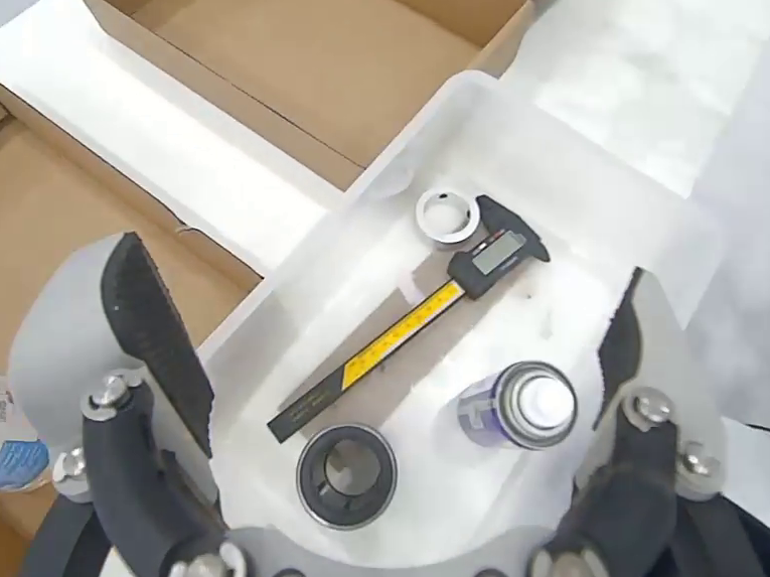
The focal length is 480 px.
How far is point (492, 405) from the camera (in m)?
0.247
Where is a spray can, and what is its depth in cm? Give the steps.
Location: (527, 406)
Endpoints: (517, 363), (517, 446)
Apparent size = 446 - 363 = 83 px
Real size ≈ 4.0 cm
Distance = focal length · real size / apparent size = 480 · 4.0 / 83 = 23.1 cm
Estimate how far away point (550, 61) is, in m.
0.458
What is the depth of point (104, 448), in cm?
7.6
